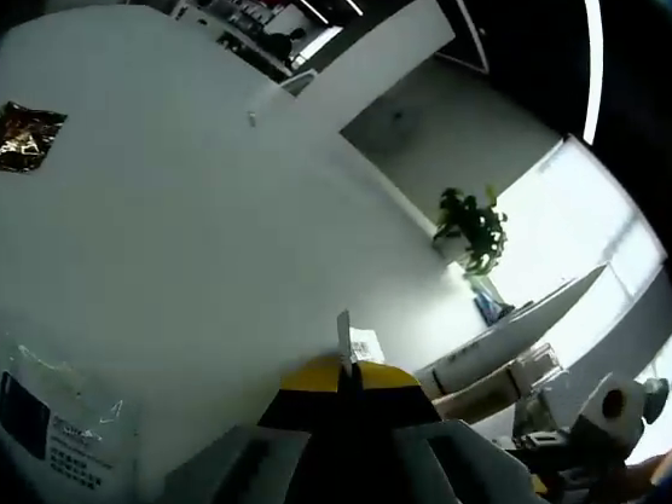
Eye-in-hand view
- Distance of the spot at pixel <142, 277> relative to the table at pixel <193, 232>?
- 0.05 m
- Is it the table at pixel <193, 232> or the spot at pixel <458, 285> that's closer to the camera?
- the table at pixel <193, 232>
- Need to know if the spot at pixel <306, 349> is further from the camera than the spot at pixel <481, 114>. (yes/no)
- no
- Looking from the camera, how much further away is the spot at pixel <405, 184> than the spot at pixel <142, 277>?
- 2.74 m
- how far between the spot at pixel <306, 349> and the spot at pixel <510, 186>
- 2.79 m
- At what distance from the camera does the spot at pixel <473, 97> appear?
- 2.47 m
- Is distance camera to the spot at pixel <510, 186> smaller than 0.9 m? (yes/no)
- no
